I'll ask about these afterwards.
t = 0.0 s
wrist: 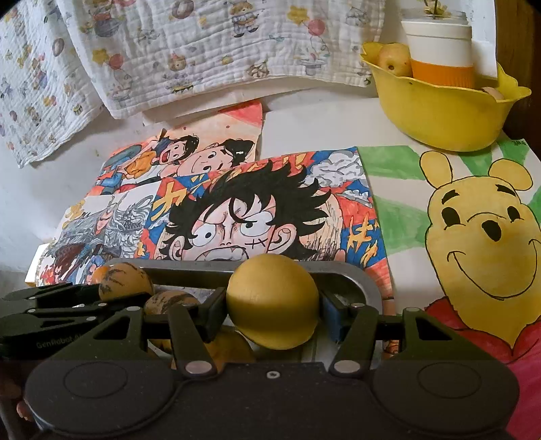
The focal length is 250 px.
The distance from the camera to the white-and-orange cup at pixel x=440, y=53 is 165 millimeters.
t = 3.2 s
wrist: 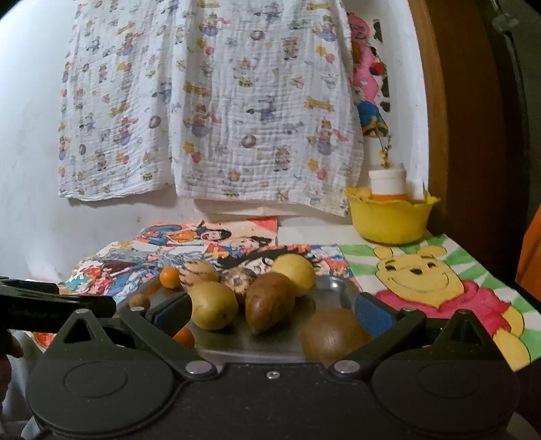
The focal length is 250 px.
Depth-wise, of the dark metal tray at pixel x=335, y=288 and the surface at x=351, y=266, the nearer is the dark metal tray at pixel x=335, y=288.
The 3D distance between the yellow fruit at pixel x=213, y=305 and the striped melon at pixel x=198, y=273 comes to 95 millimeters.
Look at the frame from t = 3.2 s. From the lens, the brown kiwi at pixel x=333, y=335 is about 180 millimeters away.
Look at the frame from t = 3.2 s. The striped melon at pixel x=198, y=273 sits 327 millimeters from the camera.
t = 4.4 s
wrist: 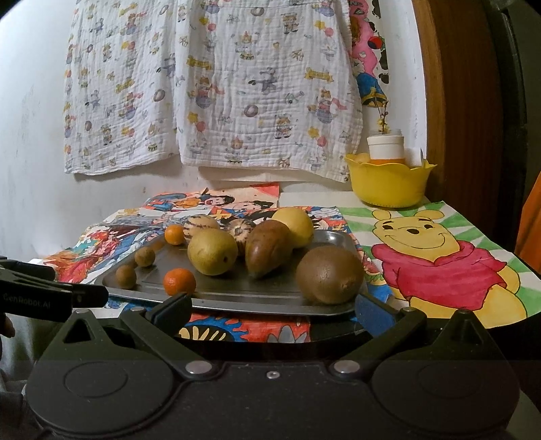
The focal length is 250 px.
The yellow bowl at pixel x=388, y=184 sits 456 millimeters from the camera.
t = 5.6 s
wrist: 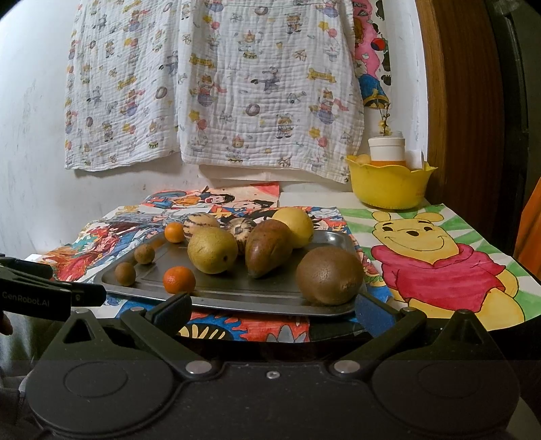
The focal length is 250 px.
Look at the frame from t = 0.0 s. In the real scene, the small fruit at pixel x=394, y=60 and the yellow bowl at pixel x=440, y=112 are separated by 101 millimeters, point to point.
